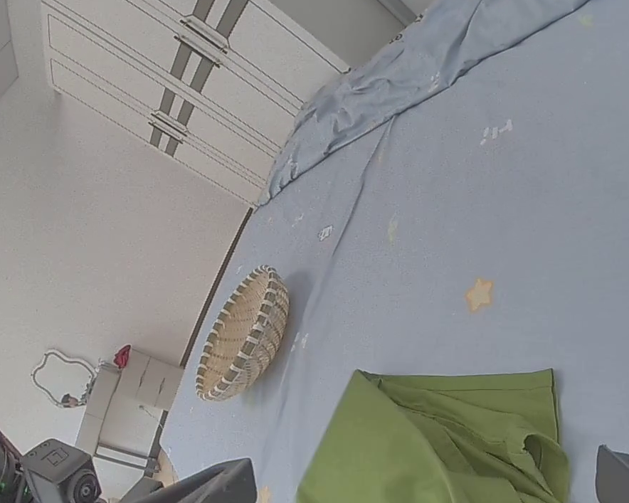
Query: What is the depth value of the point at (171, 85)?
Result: 74.4 in
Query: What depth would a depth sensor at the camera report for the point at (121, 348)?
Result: 128.1 in
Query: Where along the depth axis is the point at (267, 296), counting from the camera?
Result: 25.2 in
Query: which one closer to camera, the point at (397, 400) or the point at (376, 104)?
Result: the point at (397, 400)
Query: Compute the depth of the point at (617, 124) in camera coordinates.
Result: 10.7 in
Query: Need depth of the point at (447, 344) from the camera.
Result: 13.2 in
